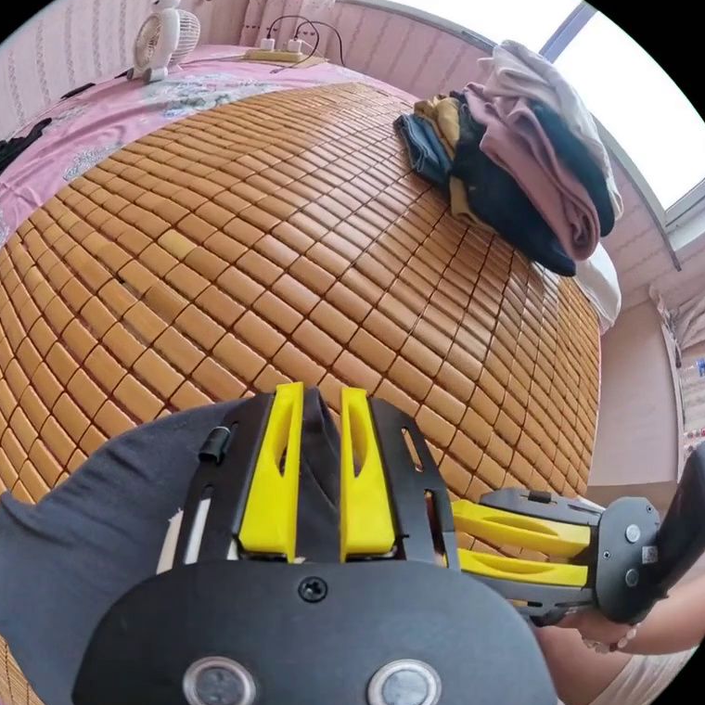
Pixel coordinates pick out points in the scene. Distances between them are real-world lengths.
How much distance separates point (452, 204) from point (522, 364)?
0.26 meters

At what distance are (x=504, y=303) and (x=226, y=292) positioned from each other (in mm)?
356

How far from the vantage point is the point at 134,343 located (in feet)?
0.57

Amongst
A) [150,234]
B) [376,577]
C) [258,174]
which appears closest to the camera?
[376,577]

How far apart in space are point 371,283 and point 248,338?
14.0cm

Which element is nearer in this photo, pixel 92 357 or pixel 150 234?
pixel 92 357

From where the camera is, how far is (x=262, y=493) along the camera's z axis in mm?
65

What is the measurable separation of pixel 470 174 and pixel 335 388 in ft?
1.23

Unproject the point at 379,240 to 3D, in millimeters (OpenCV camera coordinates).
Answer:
(35, -136, 305)

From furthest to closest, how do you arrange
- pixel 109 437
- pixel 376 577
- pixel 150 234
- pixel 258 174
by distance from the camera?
1. pixel 258 174
2. pixel 150 234
3. pixel 109 437
4. pixel 376 577

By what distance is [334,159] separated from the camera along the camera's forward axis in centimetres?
35.3

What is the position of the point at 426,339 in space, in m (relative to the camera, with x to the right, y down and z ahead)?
(0.078, -0.014, 0.270)

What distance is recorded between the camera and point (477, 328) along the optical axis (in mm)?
304

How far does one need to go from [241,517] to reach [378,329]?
21.7cm

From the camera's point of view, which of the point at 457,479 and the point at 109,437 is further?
the point at 457,479

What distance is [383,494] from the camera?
7.0cm

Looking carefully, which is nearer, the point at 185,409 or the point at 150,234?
the point at 185,409

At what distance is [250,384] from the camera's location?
19.7 cm

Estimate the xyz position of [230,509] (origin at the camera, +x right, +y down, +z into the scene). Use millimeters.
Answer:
(-33, 43, 58)

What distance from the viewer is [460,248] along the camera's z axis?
357 mm

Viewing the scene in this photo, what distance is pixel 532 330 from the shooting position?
354 mm

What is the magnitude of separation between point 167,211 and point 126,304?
128 mm

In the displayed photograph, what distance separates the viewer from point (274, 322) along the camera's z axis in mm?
223
